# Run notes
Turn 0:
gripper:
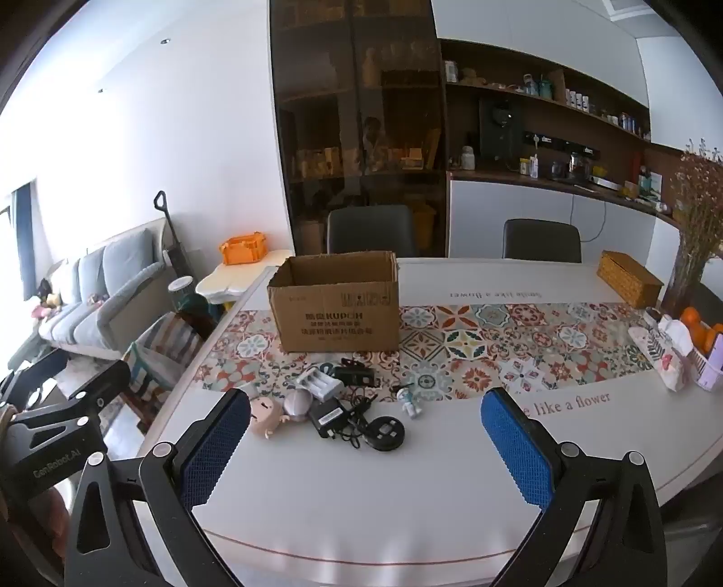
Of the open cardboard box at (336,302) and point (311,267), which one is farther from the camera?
point (311,267)
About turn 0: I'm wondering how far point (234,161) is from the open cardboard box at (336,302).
about 1.708 meters
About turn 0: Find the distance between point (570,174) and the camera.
about 1.180 meters
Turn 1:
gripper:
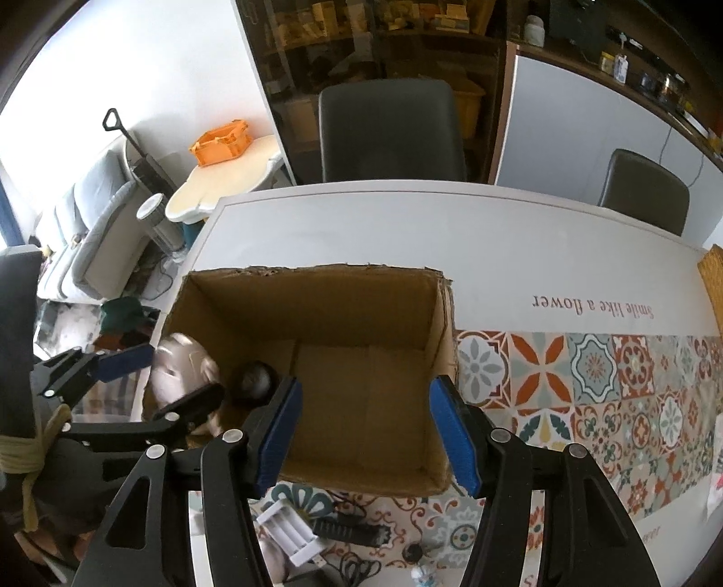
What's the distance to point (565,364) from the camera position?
about 0.285 meters
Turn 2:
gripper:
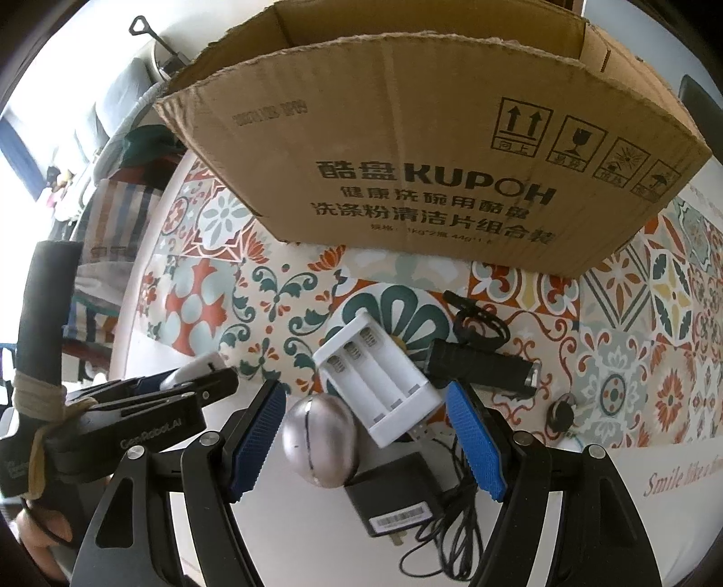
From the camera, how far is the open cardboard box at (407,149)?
about 0.092 meters
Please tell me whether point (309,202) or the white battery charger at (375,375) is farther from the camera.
the white battery charger at (375,375)
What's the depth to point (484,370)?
about 0.143 meters
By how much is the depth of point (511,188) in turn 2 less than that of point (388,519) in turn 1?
0.138 meters
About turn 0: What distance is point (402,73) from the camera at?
about 1.006 meters
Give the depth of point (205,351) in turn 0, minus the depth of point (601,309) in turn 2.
0.414 meters
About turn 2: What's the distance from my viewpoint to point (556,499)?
about 0.135 meters
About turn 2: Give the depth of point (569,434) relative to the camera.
about 0.145 meters
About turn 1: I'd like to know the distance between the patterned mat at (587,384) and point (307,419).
about 0.354 meters
